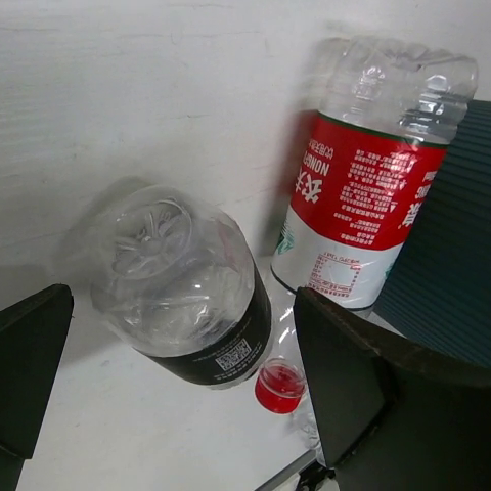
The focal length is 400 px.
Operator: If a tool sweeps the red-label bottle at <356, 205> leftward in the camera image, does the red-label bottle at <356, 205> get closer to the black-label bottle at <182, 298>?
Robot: yes
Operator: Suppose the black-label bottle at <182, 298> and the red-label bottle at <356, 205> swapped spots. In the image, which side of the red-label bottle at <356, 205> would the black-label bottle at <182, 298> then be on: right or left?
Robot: right
